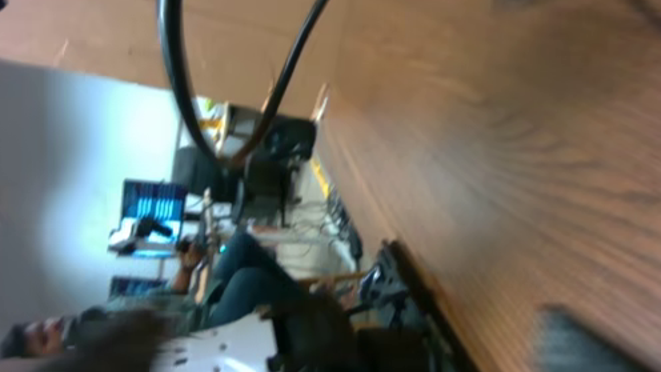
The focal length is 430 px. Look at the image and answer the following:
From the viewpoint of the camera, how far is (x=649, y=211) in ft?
0.804

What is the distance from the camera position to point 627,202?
0.848 ft

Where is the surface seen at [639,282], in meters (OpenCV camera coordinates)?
(0.185, 0.058, 0.248)

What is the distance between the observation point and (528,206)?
13.22 inches

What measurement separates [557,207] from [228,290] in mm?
1679

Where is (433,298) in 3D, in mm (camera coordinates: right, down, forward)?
(107, 115, 445)

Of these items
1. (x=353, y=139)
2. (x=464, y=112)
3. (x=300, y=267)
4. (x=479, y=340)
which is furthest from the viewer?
(x=300, y=267)

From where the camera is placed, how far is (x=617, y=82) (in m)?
0.270

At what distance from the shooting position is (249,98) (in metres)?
0.830

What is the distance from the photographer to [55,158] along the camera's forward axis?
358.0cm

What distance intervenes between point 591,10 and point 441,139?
196mm

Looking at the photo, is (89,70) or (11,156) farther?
(11,156)

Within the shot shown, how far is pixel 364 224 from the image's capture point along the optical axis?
2.052ft

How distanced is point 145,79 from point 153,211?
7.579ft

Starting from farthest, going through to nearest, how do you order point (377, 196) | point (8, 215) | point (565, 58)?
point (8, 215) > point (377, 196) > point (565, 58)

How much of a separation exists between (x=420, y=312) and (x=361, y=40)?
47.7 centimetres

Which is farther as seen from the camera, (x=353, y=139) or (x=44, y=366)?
(x=353, y=139)

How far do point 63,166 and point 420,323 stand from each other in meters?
3.919

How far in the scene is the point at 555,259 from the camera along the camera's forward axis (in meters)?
0.306

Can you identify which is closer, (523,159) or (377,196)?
(523,159)

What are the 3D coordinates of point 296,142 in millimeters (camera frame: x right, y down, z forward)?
(-275, -367, 3601)

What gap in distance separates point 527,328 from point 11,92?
13.200 feet

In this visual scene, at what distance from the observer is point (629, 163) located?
0.259 meters
